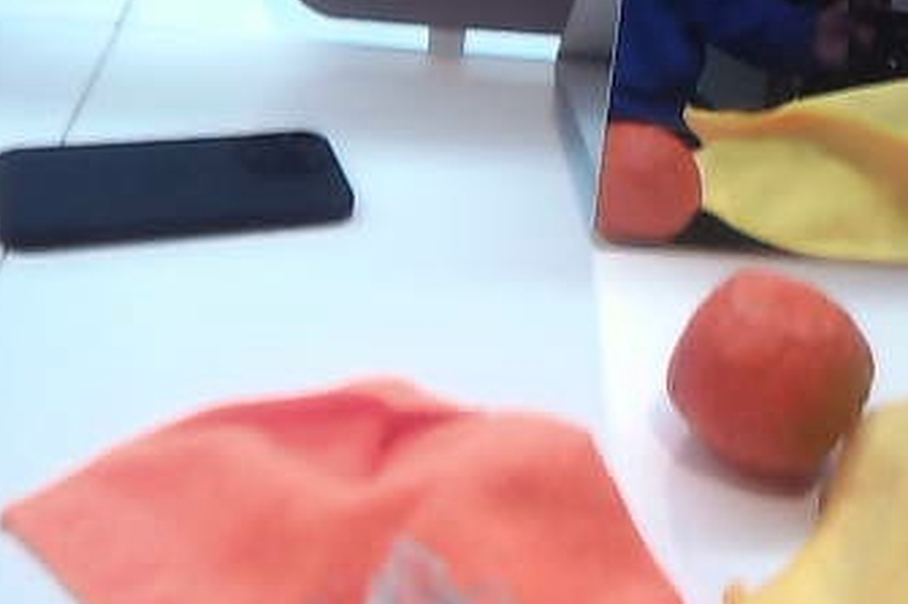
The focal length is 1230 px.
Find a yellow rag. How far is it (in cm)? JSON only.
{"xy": [841, 174], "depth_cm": 59.1}
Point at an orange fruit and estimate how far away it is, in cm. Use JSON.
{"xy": [768, 364], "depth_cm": 42.5}
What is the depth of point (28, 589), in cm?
38.5
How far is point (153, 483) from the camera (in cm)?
41.3
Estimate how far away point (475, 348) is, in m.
0.512
